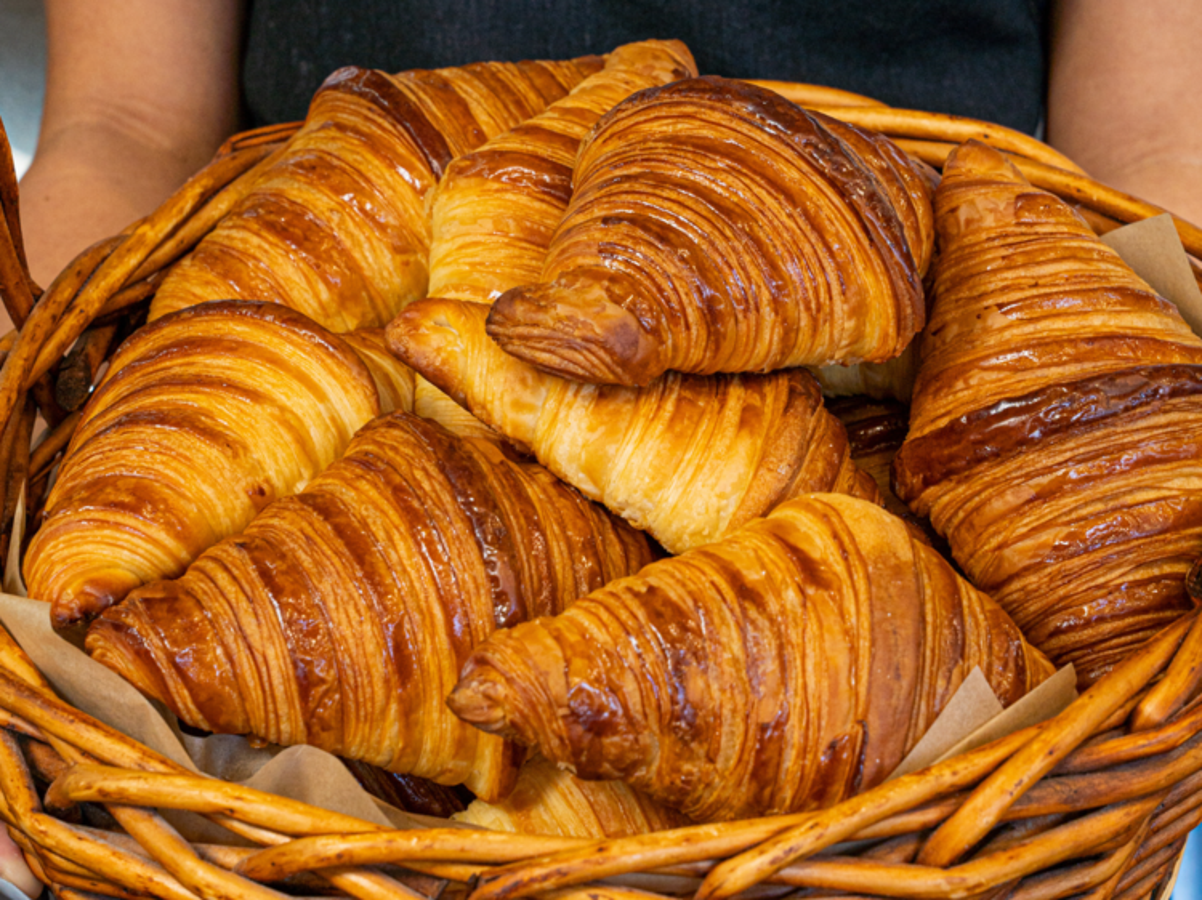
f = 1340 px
Q: How far are the point at [435, 679] and the croissant at [750, 666] from each other? A rough figure will do.
A: 4 in.
Q: How far are the point at [600, 658] and the point at [742, 273] from each other? A rough figure will do.
A: 5 in.
Q: distance from camera to the croissant at [750, 666]? A rough figure will do.
A: 14 in.
Q: distance camera the point at [742, 273]
A rough figure will do.
A: 16 in.
Q: Please report the distance between the lens and the point at [435, 679]. A rough figure will do.
A: 15 in.
Q: How far away does the point at [747, 623] sit from the point where this was shot? A rough figure will do.
A: 14 in.
Q: What's the depth of the point at [600, 658] in this frame? A rough figure will do.
A: 13 in.
